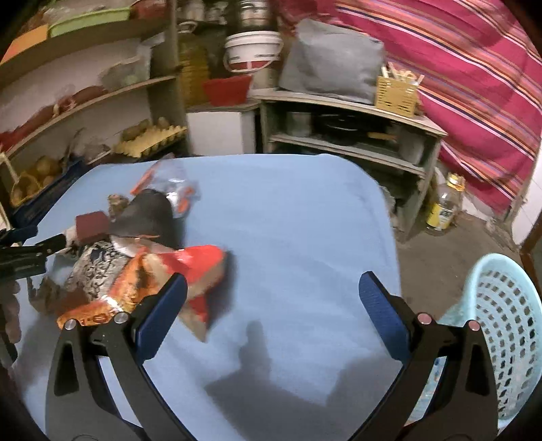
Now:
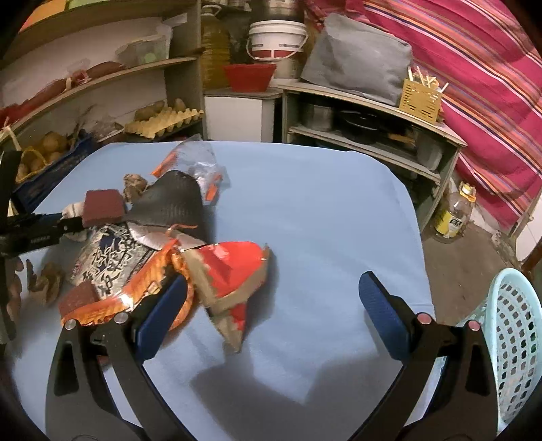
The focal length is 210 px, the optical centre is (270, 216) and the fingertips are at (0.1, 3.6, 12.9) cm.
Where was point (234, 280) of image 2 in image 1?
[189, 277]
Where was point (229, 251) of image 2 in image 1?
[191, 255]
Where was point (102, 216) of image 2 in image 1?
[91, 233]
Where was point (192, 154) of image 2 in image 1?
[164, 173]
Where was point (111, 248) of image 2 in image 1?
[99, 259]
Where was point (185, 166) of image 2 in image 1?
[159, 184]
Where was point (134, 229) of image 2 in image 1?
[116, 242]
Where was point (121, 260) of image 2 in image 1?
[107, 269]
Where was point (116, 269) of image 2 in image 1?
[102, 277]
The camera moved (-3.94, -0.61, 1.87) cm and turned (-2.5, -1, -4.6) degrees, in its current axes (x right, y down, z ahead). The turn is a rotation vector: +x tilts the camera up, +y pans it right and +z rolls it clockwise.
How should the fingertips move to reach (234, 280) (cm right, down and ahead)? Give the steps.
Same point in image 1: (189, 277)
Lens distortion: too large to triangulate
Depth ≈ 12.9 cm
Right of the camera ≈ -2.3 cm
Down from the camera ≈ 4.1 cm
Offset = (right, down, depth) - fingertips = (-2.3, 4.1, 12.9) - (0.1, 3.6, 12.9) = (-2.4, 0.5, 0.0) cm
Between the fingers? maybe
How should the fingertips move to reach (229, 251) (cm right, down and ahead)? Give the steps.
Same point in image 1: (191, 255)
Lens distortion: too large to triangulate
Depth ≈ 16.9 cm
Right of the camera = (x - centre x) * depth / focal length = (229 - 270) * 16.9 / 210 = -3.3 cm
Down from the camera = (y - centre y) * depth / focal length = (251 - 216) * 16.9 / 210 = 2.8 cm
Offset = (right, down, depth) - fingertips = (-3.3, 2.8, 16.9) - (0.1, 3.6, 12.9) = (-3.4, -0.8, 4.0) cm
Between the fingers? no
